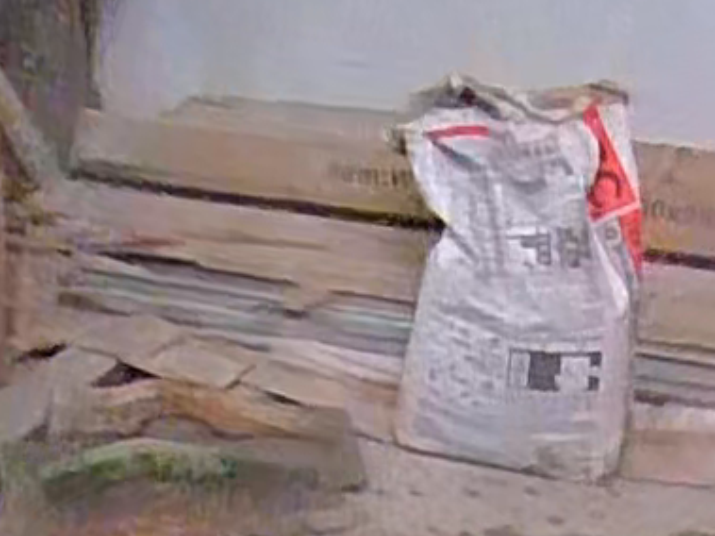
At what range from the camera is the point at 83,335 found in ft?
4.999

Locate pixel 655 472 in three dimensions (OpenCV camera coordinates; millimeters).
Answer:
(336, 231, 1375)

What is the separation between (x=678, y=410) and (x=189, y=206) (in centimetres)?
69.5

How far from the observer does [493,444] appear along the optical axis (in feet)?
4.372

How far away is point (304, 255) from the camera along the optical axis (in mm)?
1662

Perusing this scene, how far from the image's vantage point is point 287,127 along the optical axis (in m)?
1.625

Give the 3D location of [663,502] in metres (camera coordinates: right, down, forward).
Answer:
(0.320, 0.247, 1.276)

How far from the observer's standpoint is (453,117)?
53.02 inches

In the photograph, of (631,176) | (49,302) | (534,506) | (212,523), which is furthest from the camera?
(49,302)

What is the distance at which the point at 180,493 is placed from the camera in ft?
3.821

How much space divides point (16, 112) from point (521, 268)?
0.998m

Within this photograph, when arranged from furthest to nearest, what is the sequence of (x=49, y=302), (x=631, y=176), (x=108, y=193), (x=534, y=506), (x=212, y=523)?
(x=108, y=193) > (x=49, y=302) > (x=631, y=176) > (x=534, y=506) > (x=212, y=523)

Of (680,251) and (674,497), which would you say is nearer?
(674,497)

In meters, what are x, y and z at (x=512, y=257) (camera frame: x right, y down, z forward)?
(0.159, -0.011, 1.270)

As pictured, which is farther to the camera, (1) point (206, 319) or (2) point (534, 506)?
(1) point (206, 319)

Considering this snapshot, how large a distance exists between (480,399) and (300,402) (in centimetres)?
20.9

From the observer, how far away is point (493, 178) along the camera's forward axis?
50.98 inches

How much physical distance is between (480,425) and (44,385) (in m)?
0.487

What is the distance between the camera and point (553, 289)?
1.250 meters

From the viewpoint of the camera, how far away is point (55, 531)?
43.23 inches

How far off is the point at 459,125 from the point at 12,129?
85.7 centimetres

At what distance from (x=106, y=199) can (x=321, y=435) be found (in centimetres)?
54.9

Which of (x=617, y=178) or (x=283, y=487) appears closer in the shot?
(x=283, y=487)
